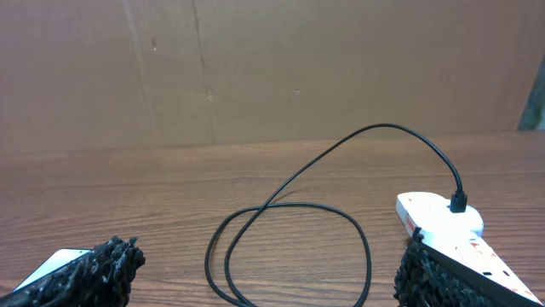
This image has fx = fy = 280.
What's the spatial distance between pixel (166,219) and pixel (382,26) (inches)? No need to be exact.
20

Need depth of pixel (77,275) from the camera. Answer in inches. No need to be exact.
3

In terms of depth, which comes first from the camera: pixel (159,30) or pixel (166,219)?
pixel (166,219)

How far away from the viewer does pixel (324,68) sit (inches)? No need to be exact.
22

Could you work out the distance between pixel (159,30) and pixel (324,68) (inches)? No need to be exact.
14

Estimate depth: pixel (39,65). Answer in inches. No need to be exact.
24

